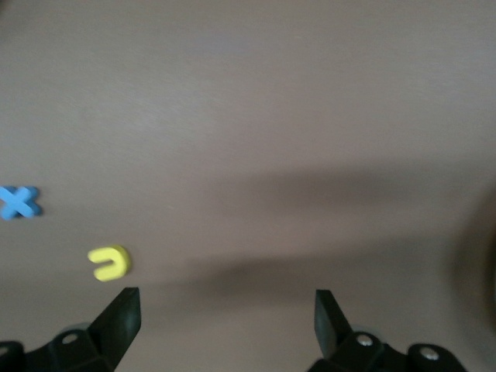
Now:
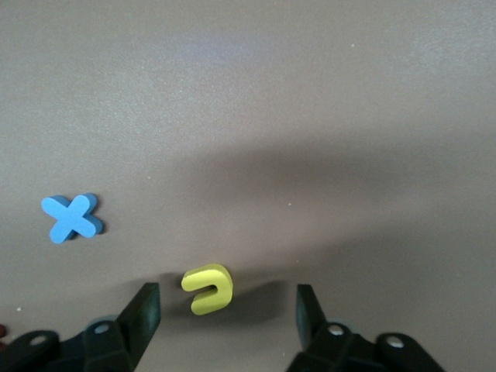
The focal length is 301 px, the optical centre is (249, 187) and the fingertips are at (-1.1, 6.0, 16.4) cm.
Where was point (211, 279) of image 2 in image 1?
[110, 255]
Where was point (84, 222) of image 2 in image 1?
[26, 207]
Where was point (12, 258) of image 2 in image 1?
out of view
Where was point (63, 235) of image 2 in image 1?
[10, 214]
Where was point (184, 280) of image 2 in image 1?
[90, 255]
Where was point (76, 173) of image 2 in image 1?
[25, 171]
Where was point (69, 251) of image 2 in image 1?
[13, 226]
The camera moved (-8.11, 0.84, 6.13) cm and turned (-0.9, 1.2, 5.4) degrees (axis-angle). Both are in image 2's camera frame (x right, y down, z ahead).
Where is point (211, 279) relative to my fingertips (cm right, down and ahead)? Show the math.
Match in image 1: (110, 255)
Lens distortion: small
With the camera's turn undone = (110, 255) rotated by (0.9, -1.2, -5.4) degrees = (110, 264)
Shift in x = 110 - 211 = -101 px
Pixels from centre = 110 - 249 = -139 px
Depth = (focal length * move right - pixels from centre * move ahead) / shift = (301 * (-8.11) - (-139) * 6.13) / (-101) = (-2441.11 - (-852.07)) / (-101) = -1589.04 / (-101) = 15.7 cm
Right of the camera = (x - centre x) * depth / focal length = (211 - 249) * 15.7 / 301 = -2.0 cm
Down from the camera = (y - centre y) * depth / focal length = (279 - 187) * 15.7 / 301 = 4.8 cm
Offset = (right, down, depth) - fingertips = (-2.0, 4.8, 15.7) - (-1.1, 6.0, 16.4) = (-0.9, -1.2, -0.7) cm
Between the fingers? maybe
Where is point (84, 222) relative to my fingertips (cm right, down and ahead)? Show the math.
Match in image 1: (26, 207)
Lens distortion: small
With the camera's turn undone = (26, 207) rotated by (0.9, -1.2, -5.4) degrees = (19, 224)
Shift in x = 19 - 84 = -65 px
Pixels from centre = 19 - 249 = -230 px
Depth = (focal length * move right - pixels from centre * move ahead) / shift = (301 * (-8.11) - (-230) * 6.13) / (-65) = (-2441.11 - (-1409.9)) / (-65) = -1031.21 / (-65) = 15.9 cm
Right of the camera = (x - centre x) * depth / focal length = (84 - 249) * 15.9 / 301 = -8.7 cm
Down from the camera = (y - centre y) * depth / focal length = (222 - 187) * 15.9 / 301 = 1.8 cm
Offset = (right, down, depth) - fingertips = (-8.7, 1.8, 15.9) - (-1.1, 6.0, 16.4) = (-7.6, -4.2, -0.5) cm
Between the fingers? no
